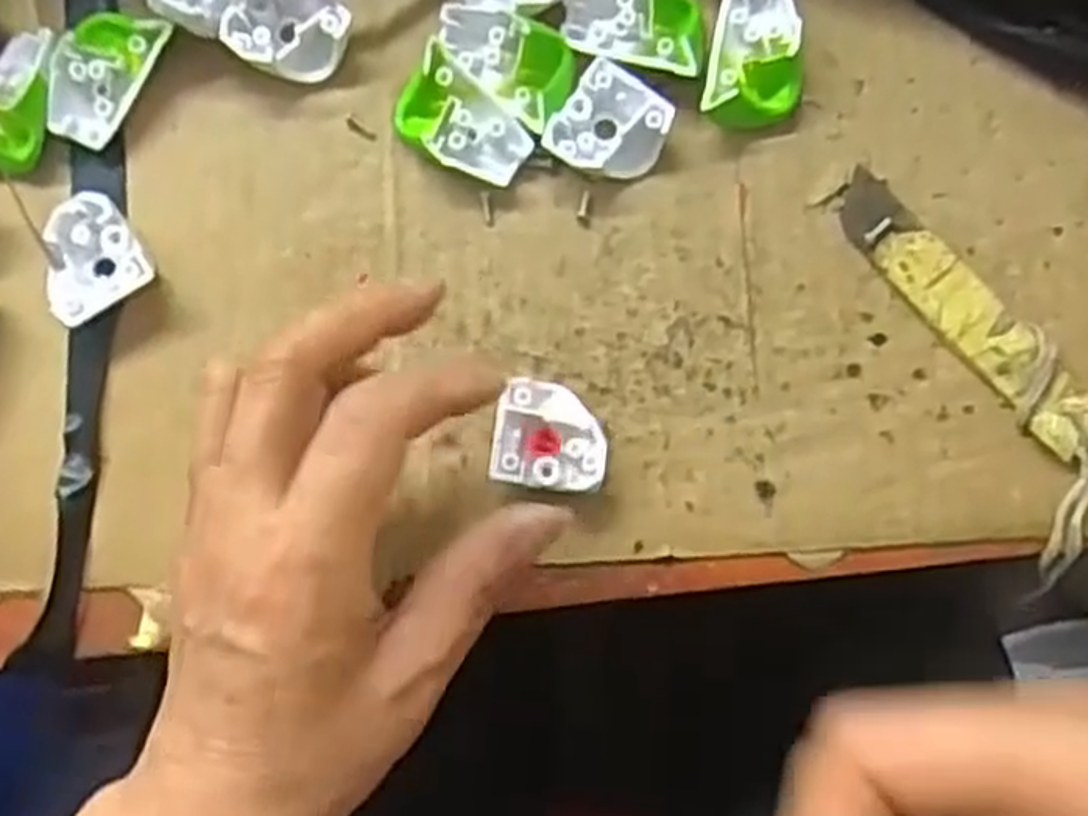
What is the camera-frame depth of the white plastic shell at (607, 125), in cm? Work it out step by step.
Edge pixels: (567, 98), (657, 162)
Real size parallel to the image plane ≈ 3.3 cm
Apparent size = √((657 - 567)² + (162 - 98)²) = 110 px
Focal length ≈ 1150 px
Distance = focal length · real size / apparent size = 1150 · 3.3 / 110 = 34.5 cm
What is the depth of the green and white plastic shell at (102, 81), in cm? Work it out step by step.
Edge pixels: (127, 14), (59, 136)
Real size parallel to the image plane ≈ 4.3 cm
Apparent size = √((127 - 59)² + (136 - 14)²) = 140 px
Distance = focal length · real size / apparent size = 1150 · 4.3 / 140 = 35.3 cm
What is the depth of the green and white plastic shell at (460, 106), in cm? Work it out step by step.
Edge pixels: (410, 77), (512, 180)
Real size parallel to the image plane ≈ 4.4 cm
Apparent size = √((512 - 410)² + (180 - 77)²) = 145 px
Distance = focal length · real size / apparent size = 1150 · 4.4 / 145 = 34.9 cm
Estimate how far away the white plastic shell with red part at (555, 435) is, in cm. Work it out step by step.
Edge pixels: (490, 444), (608, 444)
Real size parallel to the image plane ≈ 3.4 cm
Apparent size = 608 - 490 = 118 px
Distance = focal length · real size / apparent size = 1150 · 3.4 / 118 = 33.1 cm
